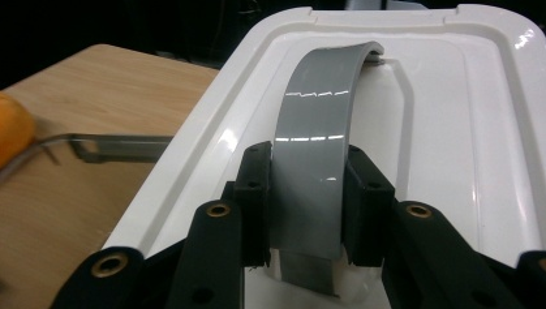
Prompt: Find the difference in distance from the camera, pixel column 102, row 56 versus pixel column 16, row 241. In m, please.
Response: ~0.310 meters

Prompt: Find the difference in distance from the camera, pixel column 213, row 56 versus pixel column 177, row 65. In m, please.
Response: ~1.001 meters

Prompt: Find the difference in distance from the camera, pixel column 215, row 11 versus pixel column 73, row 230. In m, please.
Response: ~1.105 meters

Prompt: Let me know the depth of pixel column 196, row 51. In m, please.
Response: ~1.536 meters

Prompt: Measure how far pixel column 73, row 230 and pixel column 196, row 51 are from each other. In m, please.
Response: ~1.387 meters

